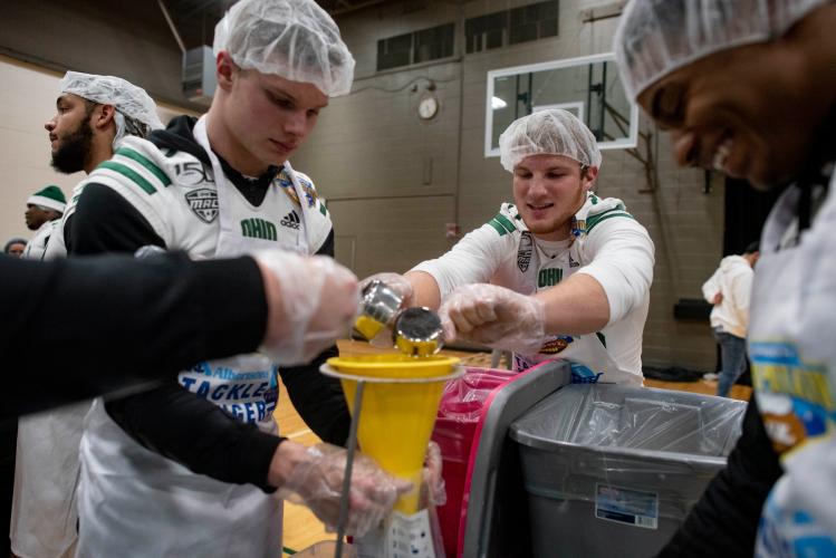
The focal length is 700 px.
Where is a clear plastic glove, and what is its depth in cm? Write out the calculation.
Position in the image: (328, 488)
Opposite edges: (287, 473), (394, 502)
Apparent span = sqrt((394 - 287)^2 + (502 - 473)^2) = 111 px
Physical span ≈ 21.1 cm
Distance from the camera = focal length * physical span / apparent span = 700 * 21.1 / 111 = 133.1 cm
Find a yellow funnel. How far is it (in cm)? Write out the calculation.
Position in the image: (396, 412)
Opposite edges: (390, 355), (409, 513)
Apparent span = sqrt((409 - 390)^2 + (513 - 355)^2) = 159 px
Physical span ≈ 29.6 cm
Distance from the camera = focal length * physical span / apparent span = 700 * 29.6 / 159 = 130.3 cm
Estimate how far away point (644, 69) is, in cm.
112.9
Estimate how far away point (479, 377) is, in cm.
188.8
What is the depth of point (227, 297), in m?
0.96
